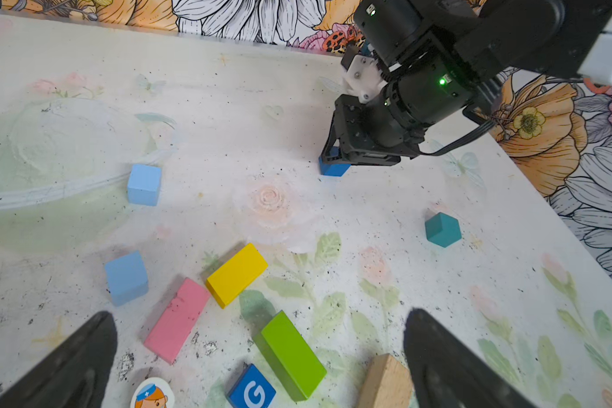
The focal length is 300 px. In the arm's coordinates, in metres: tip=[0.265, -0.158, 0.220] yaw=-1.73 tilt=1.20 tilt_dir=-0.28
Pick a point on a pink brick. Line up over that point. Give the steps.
Pink brick: at (177, 320)
Spot straight below the gripper: (186, 398)
Offset right in the image: about -0.017 m
Offset up in the image: about 0.051 m
Image right, in the arm's axes = (cos(yaw), sin(yaw)) = (cos(-1.73), sin(-1.73)) = (-0.159, -0.987)
Image up, in the arm's axes = (-sin(yaw), cos(yaw)) = (0.987, -0.159)
Move = offset right * image right + offset up * image up = -0.017 * (-0.159, -0.987) + 0.051 * (0.987, -0.159) = (0.053, 0.009) m
Target = tip + move = (0.265, -0.158) + (0.053, 0.009) = (0.318, -0.149) m
Distance to move = sqrt(0.053^2 + 0.009^2) = 0.054 m
Lined up to begin with (within 0.02 m)? 0.054 >= 0.02, so no
